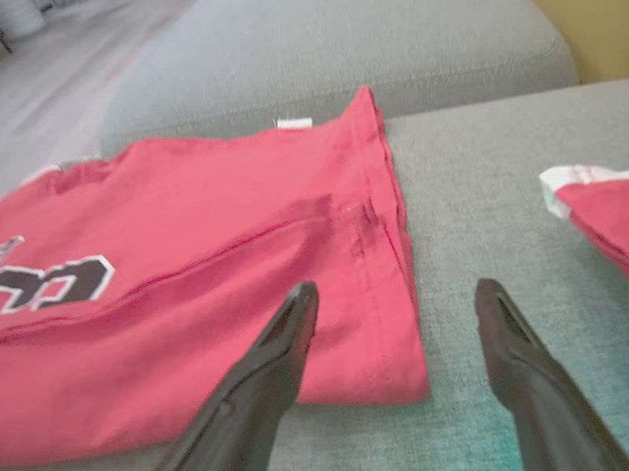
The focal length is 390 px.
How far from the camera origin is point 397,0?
466mm

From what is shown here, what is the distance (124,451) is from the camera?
13.6 cm

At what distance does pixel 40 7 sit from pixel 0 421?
4002 millimetres

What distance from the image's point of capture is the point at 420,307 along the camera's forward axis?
0.464ft

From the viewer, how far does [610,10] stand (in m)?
0.367

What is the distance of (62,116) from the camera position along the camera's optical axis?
157.0 centimetres

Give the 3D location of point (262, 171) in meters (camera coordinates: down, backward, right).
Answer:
(-0.040, -0.256, -0.031)

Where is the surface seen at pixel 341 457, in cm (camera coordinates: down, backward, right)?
(6.6, -11.3, 0.8)

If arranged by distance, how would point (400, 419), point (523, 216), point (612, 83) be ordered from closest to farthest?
point (400, 419) → point (523, 216) → point (612, 83)

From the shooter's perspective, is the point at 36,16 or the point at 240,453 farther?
the point at 36,16

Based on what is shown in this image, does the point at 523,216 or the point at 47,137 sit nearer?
the point at 523,216

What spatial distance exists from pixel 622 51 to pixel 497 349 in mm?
457

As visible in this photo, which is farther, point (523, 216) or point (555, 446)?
point (523, 216)

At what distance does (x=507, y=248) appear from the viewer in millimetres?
150

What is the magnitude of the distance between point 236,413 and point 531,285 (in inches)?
4.51

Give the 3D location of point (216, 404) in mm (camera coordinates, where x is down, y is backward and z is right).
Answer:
(31, -74, -18)

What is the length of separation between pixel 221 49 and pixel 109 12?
2.734 m

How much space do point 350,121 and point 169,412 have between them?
7.76 inches

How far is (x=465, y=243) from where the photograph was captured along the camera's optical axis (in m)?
0.159

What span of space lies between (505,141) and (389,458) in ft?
0.599

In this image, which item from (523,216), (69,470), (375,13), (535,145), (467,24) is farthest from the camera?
(375,13)

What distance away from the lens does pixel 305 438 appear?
12.0 cm

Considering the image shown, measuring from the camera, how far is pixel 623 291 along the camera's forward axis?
12.2 centimetres
